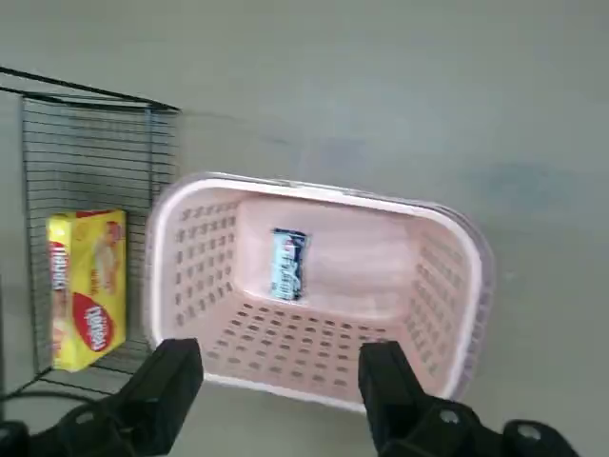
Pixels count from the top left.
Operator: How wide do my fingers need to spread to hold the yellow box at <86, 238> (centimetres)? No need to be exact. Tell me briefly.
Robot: About 9 centimeters, judging by the image.
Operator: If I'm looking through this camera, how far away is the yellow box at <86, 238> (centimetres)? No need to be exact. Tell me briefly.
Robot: Looks like 45 centimeters.
